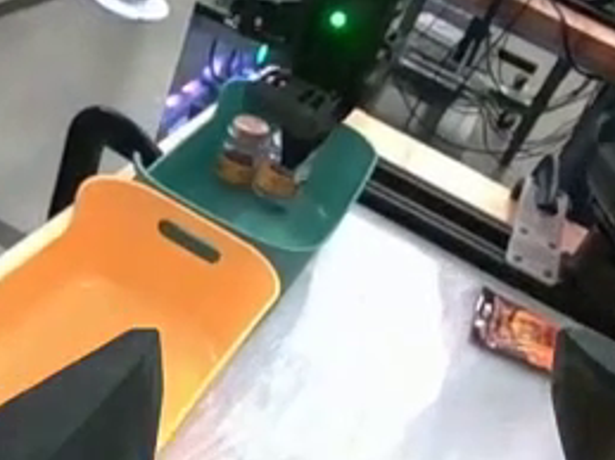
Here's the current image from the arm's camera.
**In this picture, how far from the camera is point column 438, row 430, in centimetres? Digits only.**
53.4

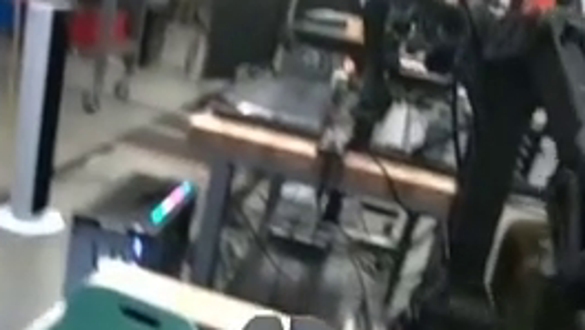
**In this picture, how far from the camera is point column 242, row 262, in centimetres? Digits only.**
269.4

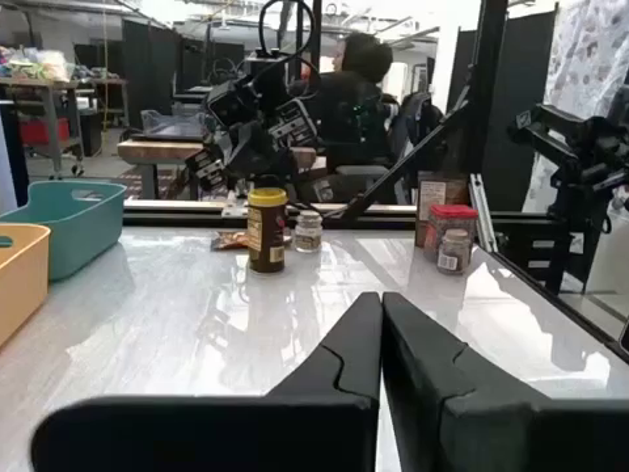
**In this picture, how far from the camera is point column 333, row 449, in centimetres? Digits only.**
3.5

